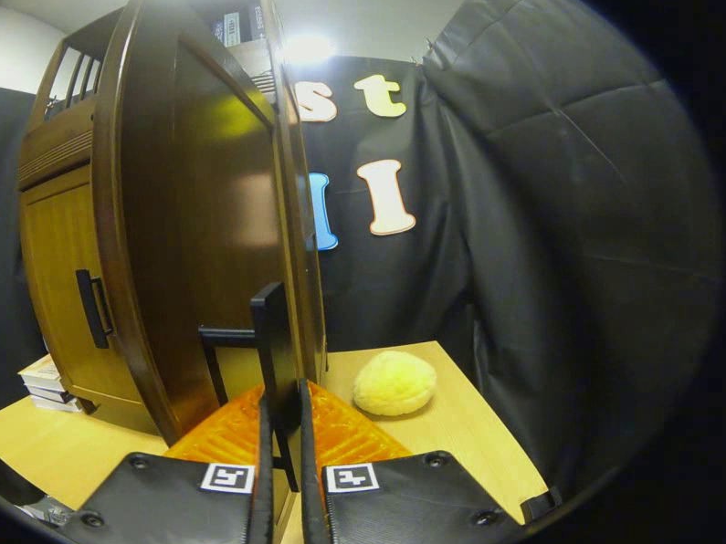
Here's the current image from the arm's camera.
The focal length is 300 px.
At which pixel can you see the yellow fluffy ball, and how far away, in cm? It may not be in the frame, in which case answer 'unknown'.
Answer:
(394, 383), 52 centimeters
Judge whether the surface at (380, 293) lies more than 200 centimeters away from the camera. (Y/N)
Answer:
N
i need the depth for the surface at (172, 455)
Measure in cm. Round it.
Answer:
6 centimeters
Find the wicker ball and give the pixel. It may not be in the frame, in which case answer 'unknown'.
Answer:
unknown
